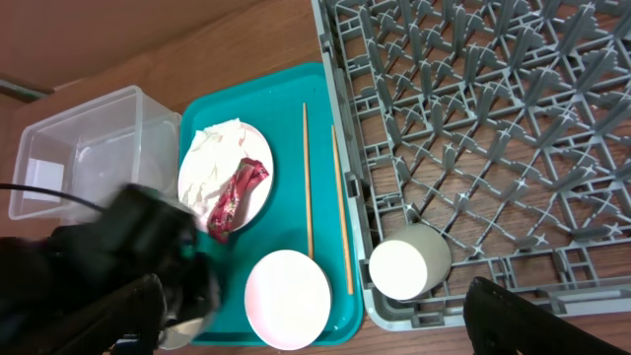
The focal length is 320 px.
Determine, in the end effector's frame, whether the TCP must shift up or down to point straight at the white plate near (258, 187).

Move the gripper down.

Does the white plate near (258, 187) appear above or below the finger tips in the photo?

In the photo, the white plate near (258, 187) is above the finger tips.

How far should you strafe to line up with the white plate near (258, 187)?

8.7 cm left or so.

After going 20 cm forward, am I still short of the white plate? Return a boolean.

True

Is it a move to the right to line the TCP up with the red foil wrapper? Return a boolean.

False

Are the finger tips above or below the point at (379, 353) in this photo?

In the photo, the finger tips are above the point at (379, 353).

